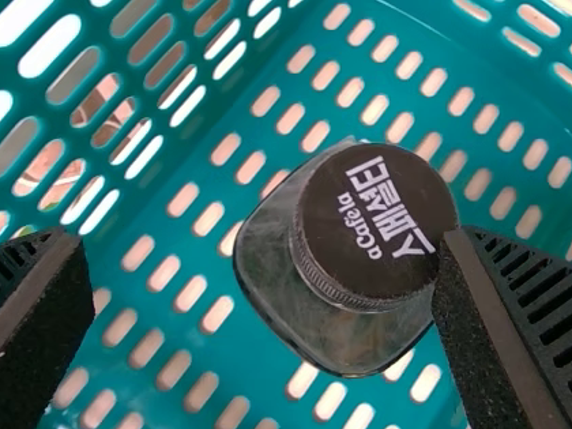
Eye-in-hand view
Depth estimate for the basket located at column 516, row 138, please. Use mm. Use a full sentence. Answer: The camera is separated from the basket located at column 516, row 138 by 312 mm.
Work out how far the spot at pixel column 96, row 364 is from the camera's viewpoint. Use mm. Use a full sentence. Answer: As far as I can tell, the spot at pixel column 96, row 364 is 277 mm from the camera.
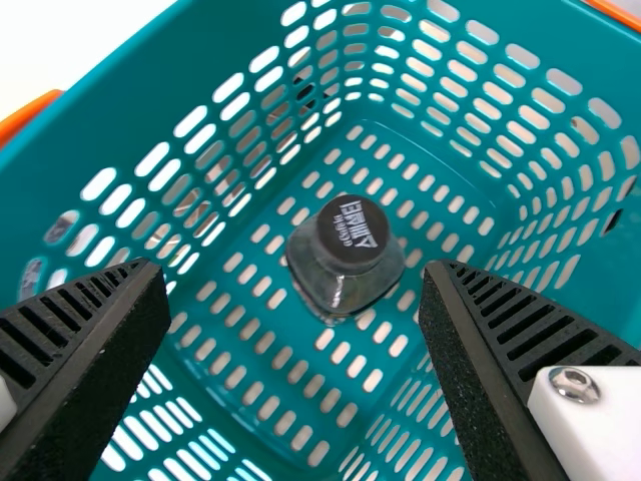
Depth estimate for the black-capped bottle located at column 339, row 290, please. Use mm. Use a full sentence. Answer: The camera is separated from the black-capped bottle located at column 339, row 290 by 223 mm.
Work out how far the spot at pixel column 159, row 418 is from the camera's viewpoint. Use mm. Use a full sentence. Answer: As far as I can tell, the spot at pixel column 159, row 418 is 256 mm from the camera.
